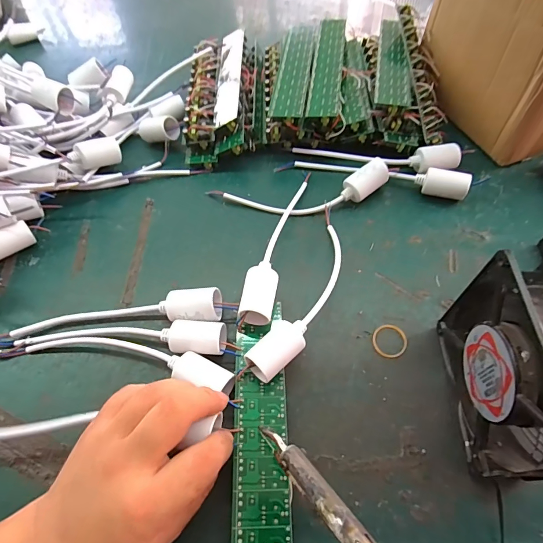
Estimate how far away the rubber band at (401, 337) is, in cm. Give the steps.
Edge pixels: (371, 341), (407, 341)
Physical size ≈ 3.1 cm
Size in the image = 407 − 371 = 36 px
Focal length ≈ 370 px
Depth = focal length × physical size ÷ size in the image = 370 × 3.1 ÷ 36 = 31.9 cm
